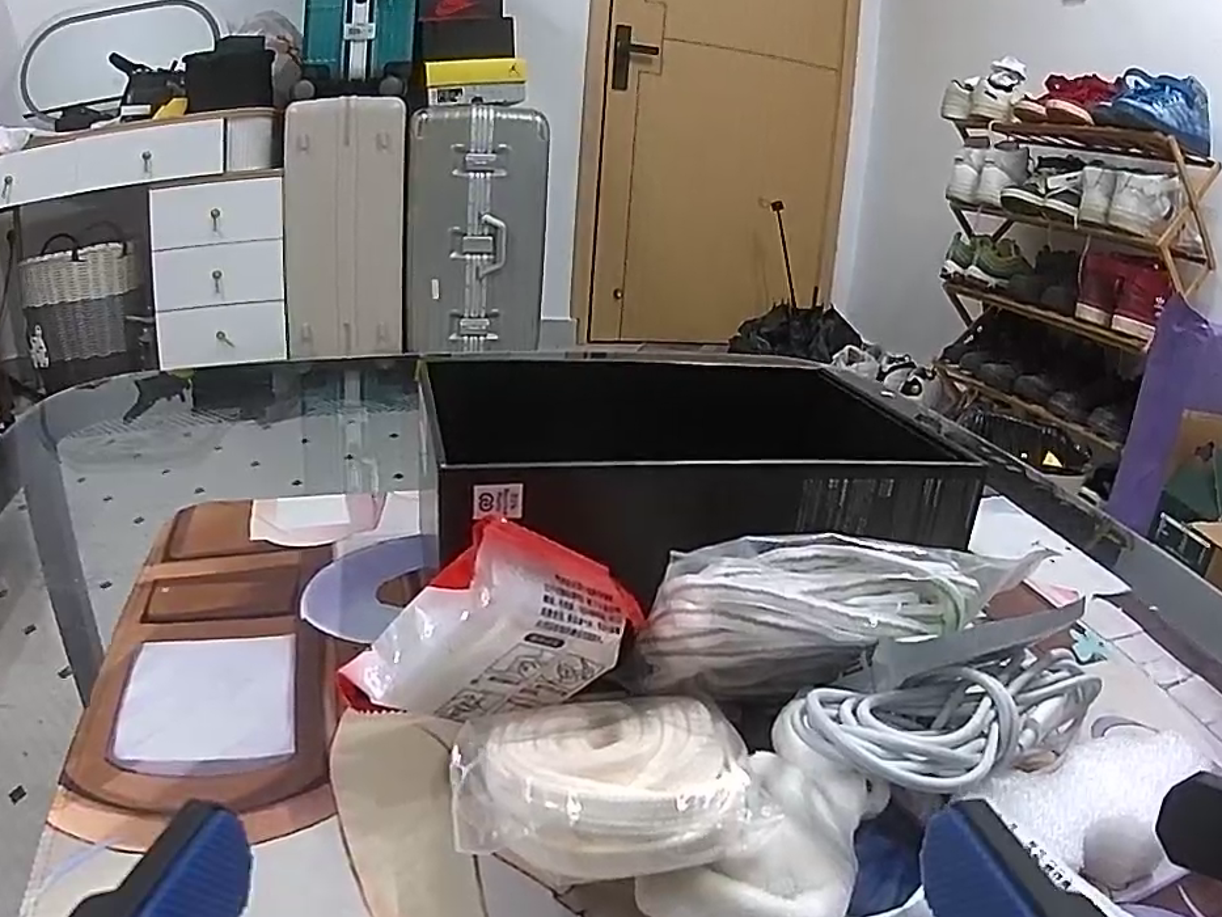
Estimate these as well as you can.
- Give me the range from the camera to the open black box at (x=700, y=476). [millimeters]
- Approximately 222 mm.
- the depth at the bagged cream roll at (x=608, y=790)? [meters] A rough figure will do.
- About 0.15 m from the camera.
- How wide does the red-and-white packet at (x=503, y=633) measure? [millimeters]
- Roughly 53 mm.
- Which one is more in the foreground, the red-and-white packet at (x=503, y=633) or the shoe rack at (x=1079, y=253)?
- That would be the red-and-white packet.
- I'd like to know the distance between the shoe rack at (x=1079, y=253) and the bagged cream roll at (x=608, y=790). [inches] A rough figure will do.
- Roughly 76 in in a straight line.
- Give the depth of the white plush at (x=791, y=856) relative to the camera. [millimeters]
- Approximately 147 mm.
